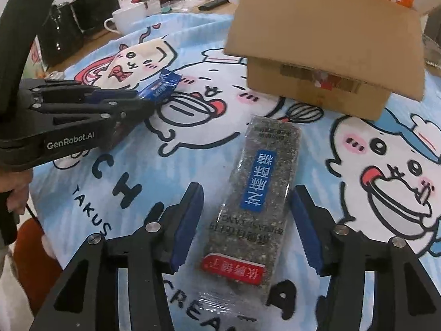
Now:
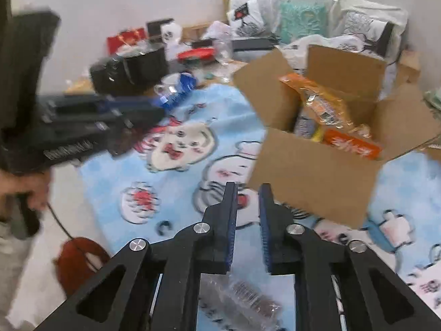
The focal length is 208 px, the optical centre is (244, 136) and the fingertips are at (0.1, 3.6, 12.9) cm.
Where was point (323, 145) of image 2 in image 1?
out of view
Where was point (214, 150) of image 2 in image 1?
[174, 61]
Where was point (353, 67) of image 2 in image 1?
out of view
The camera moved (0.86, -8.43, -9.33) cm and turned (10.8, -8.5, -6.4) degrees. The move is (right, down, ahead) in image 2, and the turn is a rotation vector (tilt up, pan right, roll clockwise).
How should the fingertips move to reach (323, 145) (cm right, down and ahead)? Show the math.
Match in image 1: out of view, so can't triangulate
Depth by eye ≈ 20.2 cm
Right of the camera ≈ 8.2 cm
Down from the camera ≈ 0.9 cm
From the fingertips = (right, down, depth) - fingertips = (8.2, 0.9, 20.2) - (0.1, 3.6, 12.9) = (8.1, -2.7, 7.3) cm
Between the fingers? no
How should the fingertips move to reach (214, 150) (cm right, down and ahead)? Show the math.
Match in image 1: (174, 61)
Lens distortion: too large to triangulate
Depth by eye ≈ 38.1 cm
Right of the camera = (x - centre x) * depth / focal length = (214 - 244) * 38.1 / 208 = -5.5 cm
Down from the camera = (y - centre y) * depth / focal length = (150 - 136) * 38.1 / 208 = 2.6 cm
From the fingertips = (right, down, depth) - fingertips = (-5.5, 2.6, 38.1) - (0.1, 3.6, 12.9) = (-5.6, -1.0, 25.2) cm
Between the fingers? no
